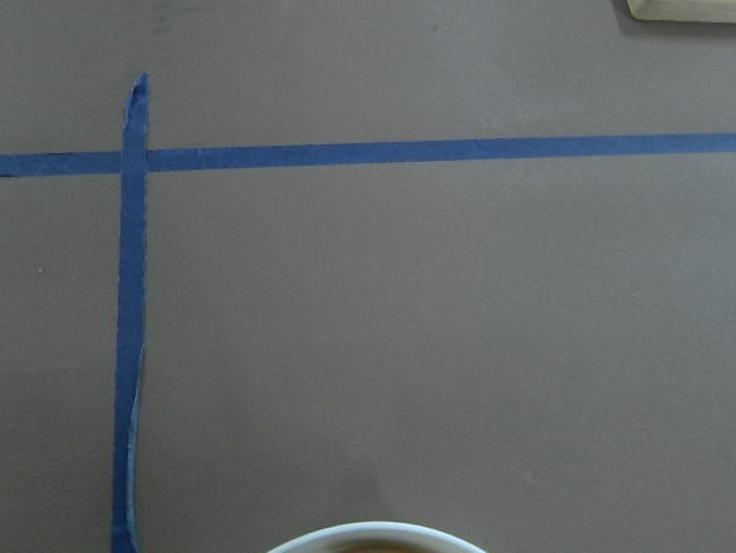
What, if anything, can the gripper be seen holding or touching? Nothing that can be seen.
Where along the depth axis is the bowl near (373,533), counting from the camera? ~0.170 m
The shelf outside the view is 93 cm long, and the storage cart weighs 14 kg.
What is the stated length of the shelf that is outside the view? The stated length of the shelf is 93 cm.
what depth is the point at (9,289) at ~0.212 m
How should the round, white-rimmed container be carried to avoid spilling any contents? Keep it upright and level.
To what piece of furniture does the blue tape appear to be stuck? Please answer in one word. Table
